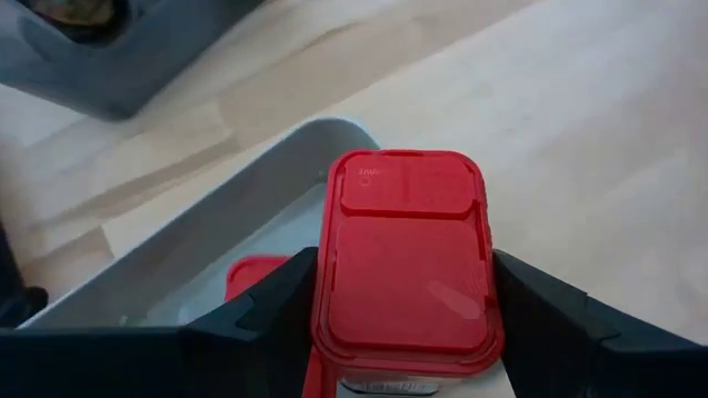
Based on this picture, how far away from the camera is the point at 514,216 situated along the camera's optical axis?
237mm

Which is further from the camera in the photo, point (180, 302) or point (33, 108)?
point (33, 108)

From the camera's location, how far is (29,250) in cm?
24.7

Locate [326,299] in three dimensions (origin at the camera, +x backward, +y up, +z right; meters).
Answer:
(-0.090, -0.025, -0.007)

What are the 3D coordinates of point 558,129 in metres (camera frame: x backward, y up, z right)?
(-0.246, 0.048, 0.141)

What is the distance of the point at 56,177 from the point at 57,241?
46 mm

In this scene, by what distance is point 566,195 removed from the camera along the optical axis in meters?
0.238

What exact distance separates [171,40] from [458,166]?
22.4cm

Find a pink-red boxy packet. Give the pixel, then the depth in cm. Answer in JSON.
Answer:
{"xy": [405, 255], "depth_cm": 9.3}

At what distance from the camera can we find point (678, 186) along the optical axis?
0.236 meters

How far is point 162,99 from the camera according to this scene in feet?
0.859

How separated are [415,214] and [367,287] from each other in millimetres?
24

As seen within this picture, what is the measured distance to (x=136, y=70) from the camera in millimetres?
237

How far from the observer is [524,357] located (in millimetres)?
79

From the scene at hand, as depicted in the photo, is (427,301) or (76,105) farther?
(76,105)

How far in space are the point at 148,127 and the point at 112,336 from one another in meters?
0.263

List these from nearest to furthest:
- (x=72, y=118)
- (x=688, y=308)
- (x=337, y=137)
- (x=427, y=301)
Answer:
(x=427, y=301) < (x=337, y=137) < (x=688, y=308) < (x=72, y=118)

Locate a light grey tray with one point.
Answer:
[221,205]

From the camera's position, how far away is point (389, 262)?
0.092m
